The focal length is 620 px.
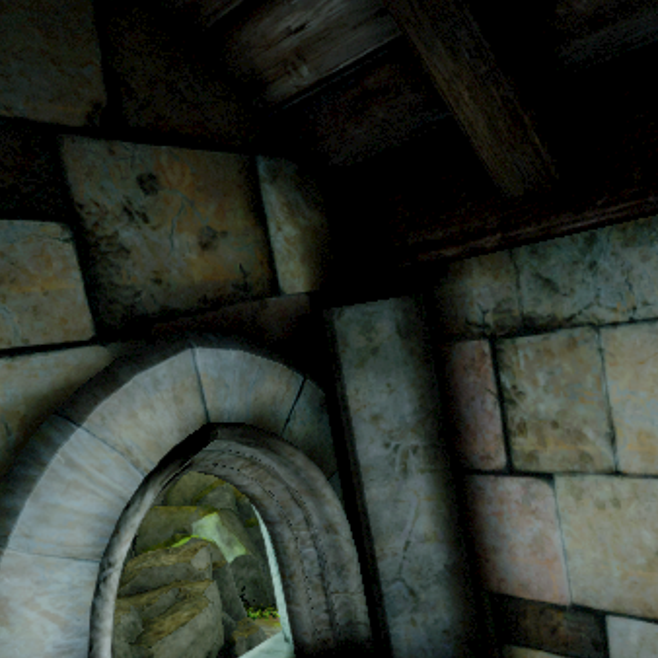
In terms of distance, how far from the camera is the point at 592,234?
64.4 inches

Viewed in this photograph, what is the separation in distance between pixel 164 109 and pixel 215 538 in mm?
27720

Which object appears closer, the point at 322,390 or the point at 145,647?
the point at 322,390

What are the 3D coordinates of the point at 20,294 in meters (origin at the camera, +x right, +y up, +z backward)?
(-0.70, 0.07, -1.58)

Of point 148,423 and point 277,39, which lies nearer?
point 148,423

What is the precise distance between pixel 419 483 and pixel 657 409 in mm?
775

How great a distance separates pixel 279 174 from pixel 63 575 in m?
1.33

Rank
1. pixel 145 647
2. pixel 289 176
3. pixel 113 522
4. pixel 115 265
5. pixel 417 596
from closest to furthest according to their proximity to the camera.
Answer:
pixel 113 522 → pixel 115 265 → pixel 417 596 → pixel 289 176 → pixel 145 647

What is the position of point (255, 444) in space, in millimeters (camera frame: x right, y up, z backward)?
(-204, -350, -1885)

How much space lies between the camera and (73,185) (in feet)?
5.55

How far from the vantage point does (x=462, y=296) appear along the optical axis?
6.47 ft

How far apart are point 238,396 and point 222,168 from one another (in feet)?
2.30

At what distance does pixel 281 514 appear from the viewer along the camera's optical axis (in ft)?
6.87

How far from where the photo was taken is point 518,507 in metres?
1.91

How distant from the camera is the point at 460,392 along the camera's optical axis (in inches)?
79.6

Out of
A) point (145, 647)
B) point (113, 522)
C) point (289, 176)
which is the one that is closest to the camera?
point (113, 522)

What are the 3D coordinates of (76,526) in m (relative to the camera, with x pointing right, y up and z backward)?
(-0.57, -0.47, -1.54)

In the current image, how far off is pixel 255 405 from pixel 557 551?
3.39ft

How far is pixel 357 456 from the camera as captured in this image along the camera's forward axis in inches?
78.5

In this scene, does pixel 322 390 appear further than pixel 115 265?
Yes

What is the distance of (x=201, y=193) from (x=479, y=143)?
32.7 inches

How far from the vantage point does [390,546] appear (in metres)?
1.98

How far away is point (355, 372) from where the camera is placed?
1.99 metres
